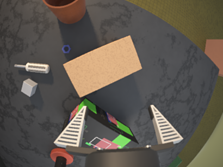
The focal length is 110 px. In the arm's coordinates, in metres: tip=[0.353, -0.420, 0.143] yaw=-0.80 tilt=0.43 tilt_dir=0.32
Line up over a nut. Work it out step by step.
Nut: pixel (63, 48)
Spot straight below the gripper: (105, 84)
Error right in the picture ≈ -0.092 m
Error up in the picture ≈ 0.075 m
Picture right, in the arm's axes = (cos(yaw), sin(yaw)) = (cos(-0.80), sin(-0.80)) = (0.697, -0.717)
Picture up, in the arm's axes = (-sin(yaw), cos(yaw)) = (0.717, 0.697)
Move = error right · picture right + error up · picture up = -0.092 · (0.697, -0.717) + 0.075 · (0.717, 0.697) = (-0.010, 0.118) m
Goal = tip + move = (0.353, -0.420) + (-0.010, 0.118) = (0.343, -0.302) m
Length of the move = √((-0.010)² + 0.118²) = 0.118 m
Lined up already (within 0.02 m)? 0.118 ≥ 0.02, so no
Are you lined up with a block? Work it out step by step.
Block: pixel (29, 87)
Spot straight below the gripper: (105, 84)
Error right in the picture ≈ -0.189 m
Error up in the picture ≈ -0.013 m
Picture right, in the arm's axes = (cos(yaw), sin(yaw)) = (cos(-0.80), sin(-0.80)) = (0.697, -0.717)
Picture up, in the arm's axes = (-sin(yaw), cos(yaw)) = (0.717, 0.697)
Move = error right · picture right + error up · picture up = -0.189 · (0.697, -0.717) + (-0.013) · (0.717, 0.697) = (-0.141, 0.126) m
Goal = tip + move = (0.353, -0.420) + (-0.141, 0.126) = (0.212, -0.294) m
Length of the move = √((-0.141)² + 0.126²) = 0.189 m
Lined up (within 0.02 m)? 0.189 ≥ 0.02, so no
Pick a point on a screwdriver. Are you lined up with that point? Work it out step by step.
Screwdriver: pixel (35, 67)
Spot straight below the gripper: (105, 84)
Error right in the picture ≈ -0.165 m
Error up in the picture ≈ 0.034 m
Picture right, in the arm's axes = (cos(yaw), sin(yaw)) = (cos(-0.80), sin(-0.80)) = (0.697, -0.717)
Picture up, in the arm's axes = (-sin(yaw), cos(yaw)) = (0.717, 0.697)
Move = error right · picture right + error up · picture up = -0.165 · (0.697, -0.717) + 0.034 · (0.717, 0.697) = (-0.091, 0.142) m
Goal = tip + move = (0.353, -0.420) + (-0.091, 0.142) = (0.262, -0.278) m
Length of the move = √((-0.091)² + 0.142²) = 0.169 m
Lined up (within 0.02 m)? 0.169 ≥ 0.02, so no
